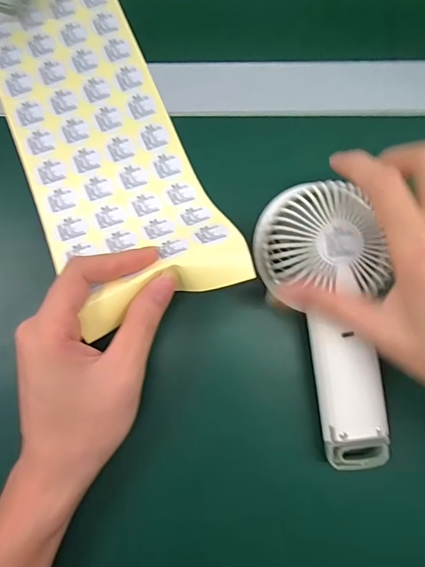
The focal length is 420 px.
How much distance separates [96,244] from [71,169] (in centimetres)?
6.7

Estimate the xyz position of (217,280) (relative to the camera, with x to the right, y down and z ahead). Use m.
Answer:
(0.003, -0.002, 0.252)

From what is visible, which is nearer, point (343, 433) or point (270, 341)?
point (343, 433)

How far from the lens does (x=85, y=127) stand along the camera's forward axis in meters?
0.298

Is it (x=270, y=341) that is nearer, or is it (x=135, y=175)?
(x=135, y=175)

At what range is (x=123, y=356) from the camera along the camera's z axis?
0.225 m

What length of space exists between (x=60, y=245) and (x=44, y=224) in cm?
2.2

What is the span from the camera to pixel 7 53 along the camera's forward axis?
30.1cm

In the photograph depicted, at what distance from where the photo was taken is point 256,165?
1.733 feet

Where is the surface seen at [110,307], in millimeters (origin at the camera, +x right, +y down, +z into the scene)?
(-58, 13, 232)

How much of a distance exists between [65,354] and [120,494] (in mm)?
126

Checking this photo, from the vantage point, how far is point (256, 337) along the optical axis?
1.099ft

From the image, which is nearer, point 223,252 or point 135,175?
point 223,252

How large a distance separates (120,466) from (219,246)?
16.3cm

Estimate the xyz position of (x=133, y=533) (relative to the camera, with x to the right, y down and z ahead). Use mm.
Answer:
(-53, 164, 279)

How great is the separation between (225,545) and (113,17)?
40.1cm

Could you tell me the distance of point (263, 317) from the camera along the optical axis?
1.093ft

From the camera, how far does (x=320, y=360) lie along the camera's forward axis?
0.273 m

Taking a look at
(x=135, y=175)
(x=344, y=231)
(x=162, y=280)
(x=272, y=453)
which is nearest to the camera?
(x=162, y=280)

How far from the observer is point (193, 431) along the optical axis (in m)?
0.317

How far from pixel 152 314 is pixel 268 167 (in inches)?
13.86

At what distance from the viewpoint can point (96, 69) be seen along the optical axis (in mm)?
303

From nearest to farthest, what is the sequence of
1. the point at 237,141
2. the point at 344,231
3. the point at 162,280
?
1. the point at 162,280
2. the point at 344,231
3. the point at 237,141
